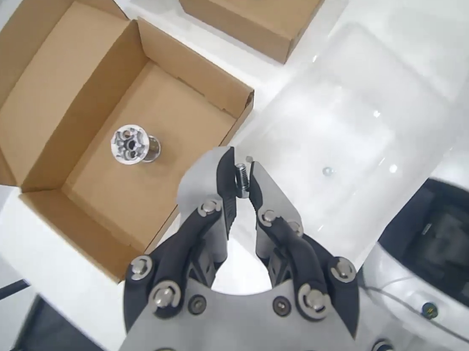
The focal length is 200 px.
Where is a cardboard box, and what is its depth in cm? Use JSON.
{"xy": [70, 71], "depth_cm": 34.9}
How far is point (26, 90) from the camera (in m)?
0.36
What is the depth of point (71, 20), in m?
0.36
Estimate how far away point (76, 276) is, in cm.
34.2
